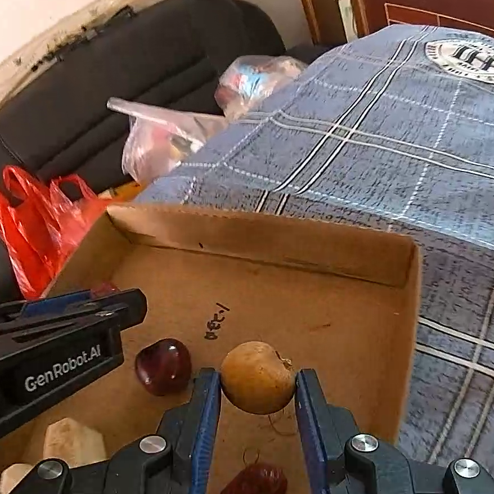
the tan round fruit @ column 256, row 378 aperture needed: 2.6 cm
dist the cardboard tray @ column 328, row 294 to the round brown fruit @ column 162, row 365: 9.2 cm
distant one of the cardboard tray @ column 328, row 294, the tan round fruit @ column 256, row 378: the cardboard tray
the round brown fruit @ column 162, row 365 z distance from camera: 15.9 cm
